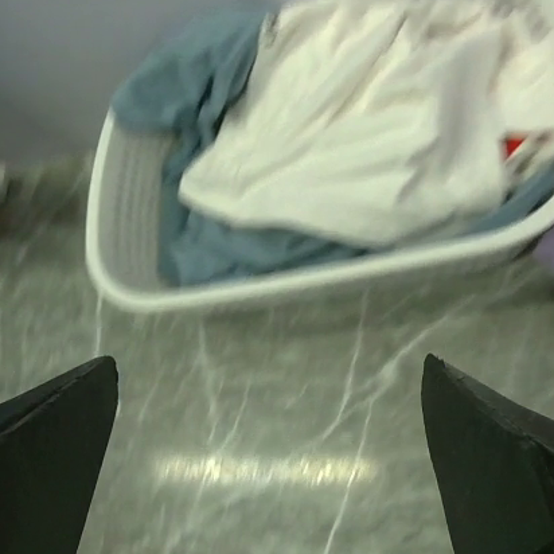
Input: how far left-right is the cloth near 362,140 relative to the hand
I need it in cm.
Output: 5.7 right
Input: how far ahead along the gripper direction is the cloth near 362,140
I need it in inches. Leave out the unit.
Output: 9.5
